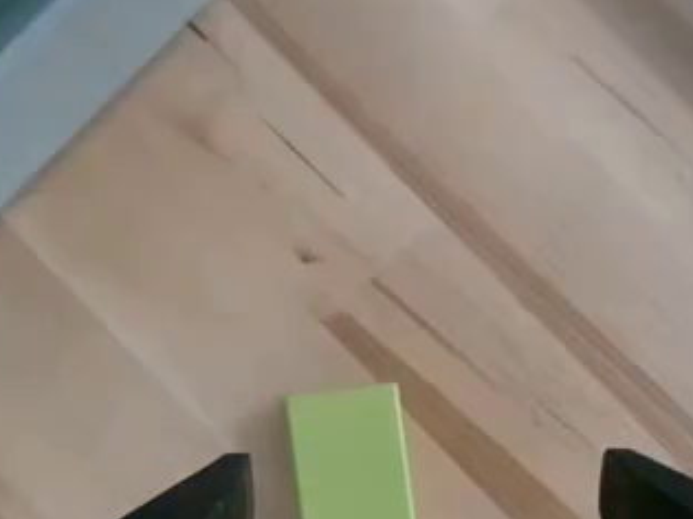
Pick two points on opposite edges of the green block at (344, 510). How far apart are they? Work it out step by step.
Physical size ≈ 2.8 cm
Endpoints: (302, 516), (411, 501)
Size in the image = √((411 − 302)² + (516 − 501)²) = 110 px
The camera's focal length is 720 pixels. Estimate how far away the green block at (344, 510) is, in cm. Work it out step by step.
Depth = focal length × physical size ÷ size in the image = 720 × 2.8 ÷ 110 = 18.3 cm
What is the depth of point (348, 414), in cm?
18.5
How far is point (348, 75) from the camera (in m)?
0.200
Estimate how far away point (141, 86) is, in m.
0.201
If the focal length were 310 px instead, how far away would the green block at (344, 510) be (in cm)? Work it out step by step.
Depth = focal length × physical size ÷ size in the image = 310 × 2.8 ÷ 110 = 7.9 cm
